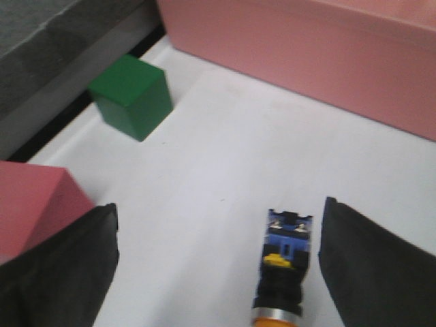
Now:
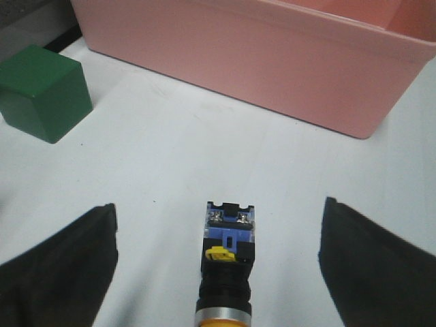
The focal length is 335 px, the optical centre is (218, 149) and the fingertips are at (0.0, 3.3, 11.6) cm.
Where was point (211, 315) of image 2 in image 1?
[265, 314]
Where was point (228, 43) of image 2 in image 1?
[301, 45]
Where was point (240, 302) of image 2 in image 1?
[291, 305]
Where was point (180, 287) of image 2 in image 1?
[240, 286]
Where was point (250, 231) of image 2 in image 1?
[306, 240]
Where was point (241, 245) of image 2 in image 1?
[296, 253]
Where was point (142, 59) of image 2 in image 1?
[218, 57]
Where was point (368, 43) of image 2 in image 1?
out of view
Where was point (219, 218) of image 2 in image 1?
[278, 225]
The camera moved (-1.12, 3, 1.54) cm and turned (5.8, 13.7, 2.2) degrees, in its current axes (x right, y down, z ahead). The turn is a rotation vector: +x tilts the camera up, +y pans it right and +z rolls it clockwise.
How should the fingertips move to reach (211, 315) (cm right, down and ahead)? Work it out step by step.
Same point in image 1: (265, 314)
Lens distortion: small
With the camera's turn undone = (265, 314) rotated by (-5.8, -13.7, -2.2) degrees = (192, 357)
Disparity in y = 357 − 315 = 42 px
Pixels from centre = 357 − 149 = 208 px
Depth = (focal length × move down − pixels from centre × move ahead) ÷ disparity = (335 × 3 − 208 × 1.54) ÷ 42 = (1005 − 320.32) ÷ 42 = 684.68 ÷ 42 = 16.3 cm
Right of the camera = (x − centre x) × depth ÷ focal length = (211 − 218) × 16.3 ÷ 335 = -0.3 cm
Down from the camera = (y − centre y) × depth ÷ focal length = (315 − 149) × 16.3 ÷ 335 = 8.1 cm
From the fingertips = (right, down, depth) − fingertips = (-0.3, 8.1, 16.3) − (0.0, 3.3, 11.6) = (-0.3, 4.8, 4.7) cm
If I closed now, would that point be between the fingertips? no
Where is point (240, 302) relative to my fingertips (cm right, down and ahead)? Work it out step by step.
Same point in image 1: (291, 305)
Lens distortion: small
With the camera's turn undone = (291, 305) rotated by (-5.8, -13.7, -2.2) degrees = (218, 342)
Disparity in y = 342 − 302 = 40 px
Pixels from centre = 342 − 149 = 193 px
Depth = (focal length × move down − pixels from centre × move ahead) ÷ disparity = (335 × 3 − 193 × 1.54) ÷ 40 = (1005 − 297.22) ÷ 40 = 707.78 ÷ 40 = 17.7 cm
Right of the camera = (x − centre x) × depth ÷ focal length = (240 − 218) × 17.7 ÷ 335 = 1.2 cm
Down from the camera = (y − centre y) × depth ÷ focal length = (302 − 149) × 17.7 ÷ 335 = 8.1 cm
From the fingertips = (right, down, depth) − fingertips = (1.2, 8.1, 17.7) − (0.0, 3.3, 11.6) = (1.2, 4.8, 6.1) cm
If I closed now, would that point be between the fingertips? no
